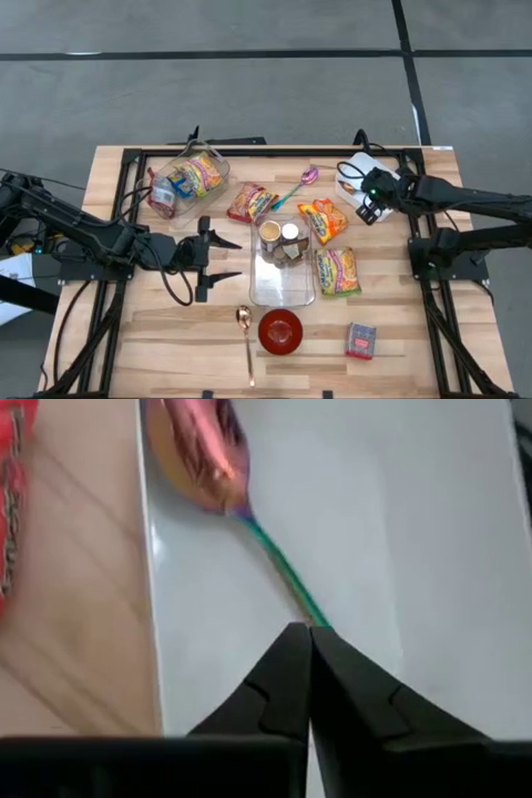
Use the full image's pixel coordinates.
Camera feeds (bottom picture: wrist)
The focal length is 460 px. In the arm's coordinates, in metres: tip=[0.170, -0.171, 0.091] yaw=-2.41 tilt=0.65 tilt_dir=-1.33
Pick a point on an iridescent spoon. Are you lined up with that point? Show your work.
Iridescent spoon: at (196, 429)
Spot straight below the gripper: (212, 651)
Gap right in the image ≈ -0.017 m
Gap up in the image ≈ 0.085 m
Image right, in the arm's axes = (cos(yaw), sin(yaw)) = (cos(-2.41), sin(-2.41)) = (-0.744, -0.668)
Image up, in the arm's axes = (-sin(yaw), cos(yaw)) = (0.668, -0.744)
Move = gap right × image right + gap up × image up = -0.017 × (-0.744, -0.668) + 0.085 × (0.668, -0.744) = (0.069, -0.052) m
New position = tip + move = (0.170, -0.171) + (0.069, -0.052) = (0.239, -0.223) m
Length of the move = √(0.069² + (-0.052)²) = 0.086 m
Lined up (within 0.02 m)? 0.086 ≥ 0.02, so no
